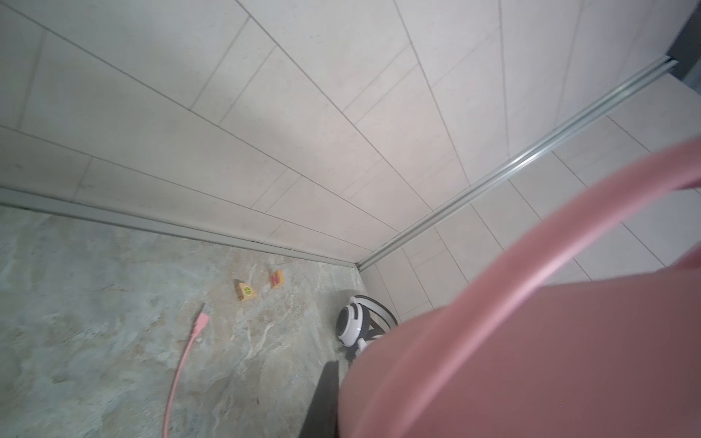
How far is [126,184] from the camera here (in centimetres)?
36.3

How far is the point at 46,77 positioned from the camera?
0.24 meters

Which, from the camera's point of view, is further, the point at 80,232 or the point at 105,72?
the point at 80,232

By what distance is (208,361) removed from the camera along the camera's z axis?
36.1cm

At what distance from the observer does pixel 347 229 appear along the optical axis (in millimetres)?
728

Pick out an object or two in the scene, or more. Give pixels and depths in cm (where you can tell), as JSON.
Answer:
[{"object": "plug", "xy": [201, 320], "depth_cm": 38.0}, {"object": "white headphones", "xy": [351, 326], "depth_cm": 56.7}, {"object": "pink headphones", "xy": [531, 360]}]

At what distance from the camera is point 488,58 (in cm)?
41.7

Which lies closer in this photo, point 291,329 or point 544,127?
point 291,329

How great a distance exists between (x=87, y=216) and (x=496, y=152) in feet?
2.88

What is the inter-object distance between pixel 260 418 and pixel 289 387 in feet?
0.23

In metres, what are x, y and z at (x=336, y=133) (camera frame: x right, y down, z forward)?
(-0.004, -0.164, 0.434)

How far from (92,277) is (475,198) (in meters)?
0.91

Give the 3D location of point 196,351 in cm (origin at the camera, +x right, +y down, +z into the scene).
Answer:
(-20.6, 16.1, 35.7)

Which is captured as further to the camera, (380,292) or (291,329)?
(380,292)

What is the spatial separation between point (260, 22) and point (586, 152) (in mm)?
848

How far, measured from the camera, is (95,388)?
261mm

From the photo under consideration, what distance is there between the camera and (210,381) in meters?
0.35

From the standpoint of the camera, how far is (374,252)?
0.94 m
